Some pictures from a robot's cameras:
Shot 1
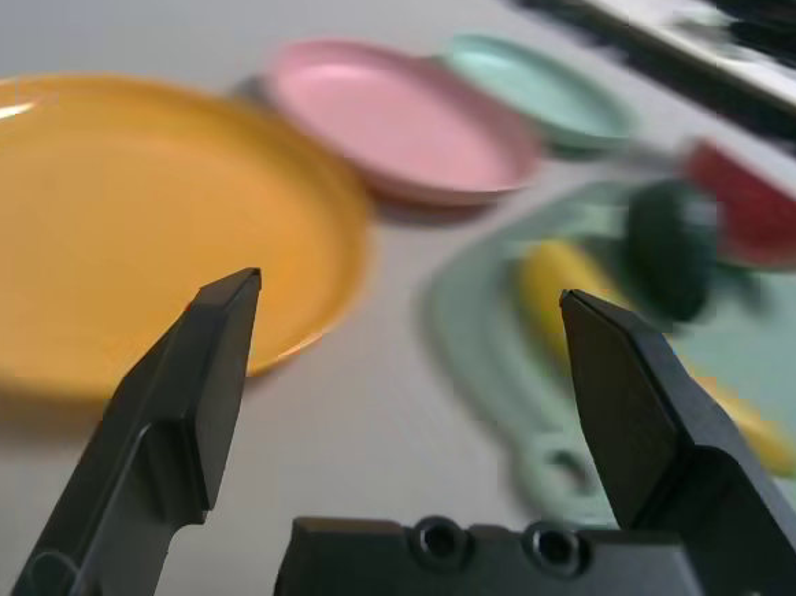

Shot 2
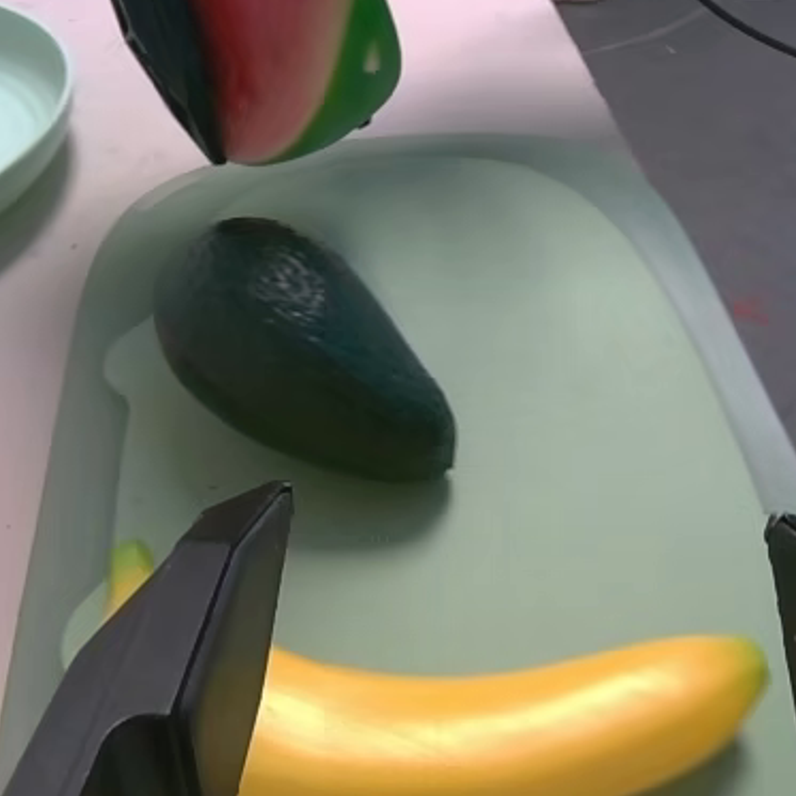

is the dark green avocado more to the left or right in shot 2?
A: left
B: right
A
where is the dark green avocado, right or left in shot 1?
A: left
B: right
B
